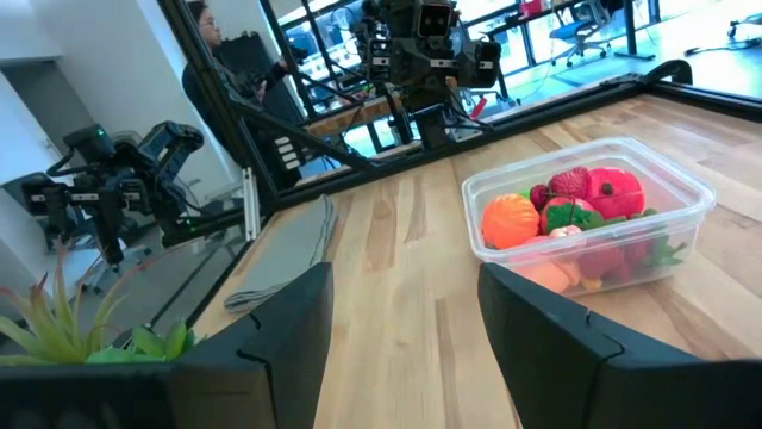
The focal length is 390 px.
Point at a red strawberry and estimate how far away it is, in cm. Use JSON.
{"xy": [569, 182], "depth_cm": 36.0}
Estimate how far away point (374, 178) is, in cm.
78.1
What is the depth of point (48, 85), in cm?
354.4
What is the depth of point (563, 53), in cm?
439.1
